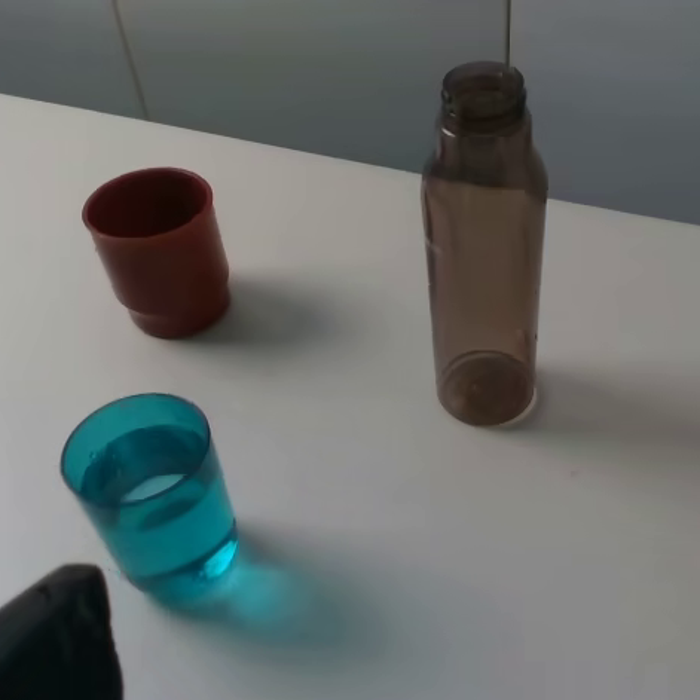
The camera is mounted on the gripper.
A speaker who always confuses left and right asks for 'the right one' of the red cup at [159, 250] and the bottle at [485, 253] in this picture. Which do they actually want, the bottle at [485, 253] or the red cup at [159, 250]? the red cup
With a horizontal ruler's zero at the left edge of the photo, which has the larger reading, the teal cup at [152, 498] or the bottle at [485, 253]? the bottle
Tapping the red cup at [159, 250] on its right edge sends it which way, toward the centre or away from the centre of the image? away from the centre
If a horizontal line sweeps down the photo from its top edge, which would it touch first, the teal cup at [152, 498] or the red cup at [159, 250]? the red cup
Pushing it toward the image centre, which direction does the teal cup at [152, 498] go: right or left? right
